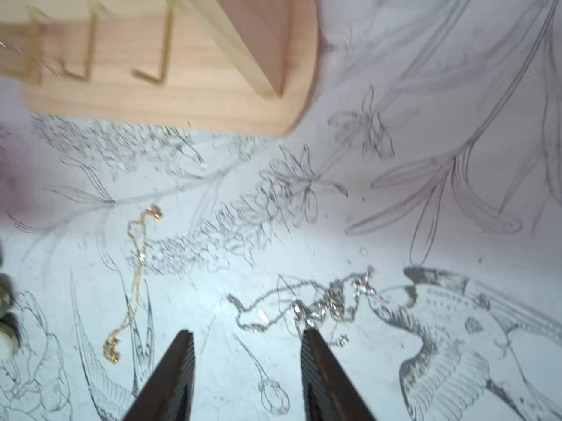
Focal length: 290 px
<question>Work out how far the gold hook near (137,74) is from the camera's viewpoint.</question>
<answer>approx. 20.8 cm</answer>
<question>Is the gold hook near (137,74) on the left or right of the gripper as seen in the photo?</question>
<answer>left</answer>
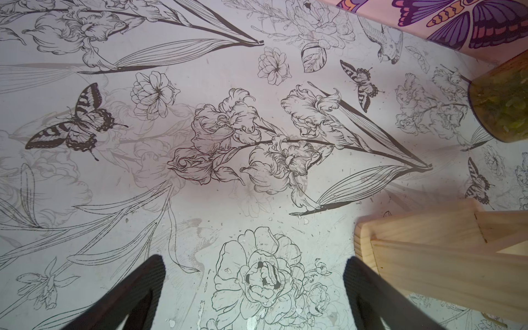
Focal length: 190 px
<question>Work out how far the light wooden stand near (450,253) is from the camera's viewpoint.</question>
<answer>approx. 17.1 cm</answer>
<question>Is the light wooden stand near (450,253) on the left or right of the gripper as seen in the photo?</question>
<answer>right</answer>
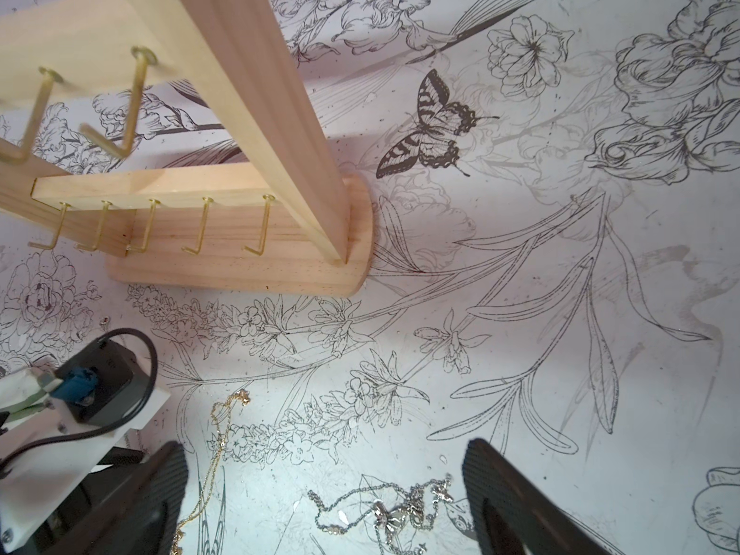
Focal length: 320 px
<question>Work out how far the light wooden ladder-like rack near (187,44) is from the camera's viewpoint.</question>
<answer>approx. 7.8 cm</answer>
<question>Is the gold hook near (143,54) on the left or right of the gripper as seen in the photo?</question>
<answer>left</answer>
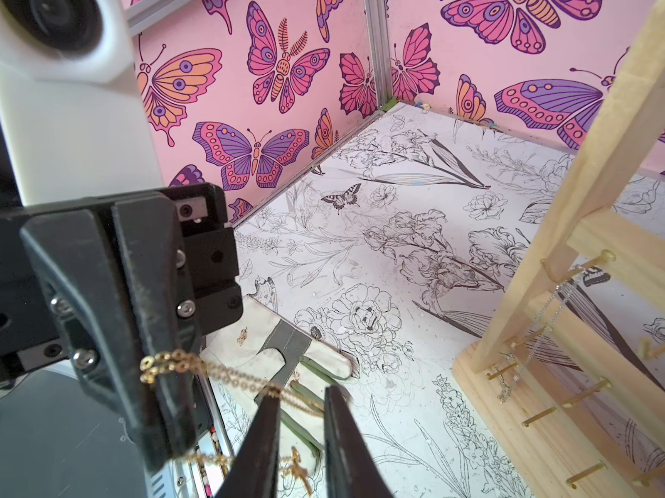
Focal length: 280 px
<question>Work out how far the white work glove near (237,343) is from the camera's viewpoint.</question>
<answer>approx. 48.6 cm</answer>
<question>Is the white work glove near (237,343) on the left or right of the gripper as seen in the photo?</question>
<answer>left</answer>
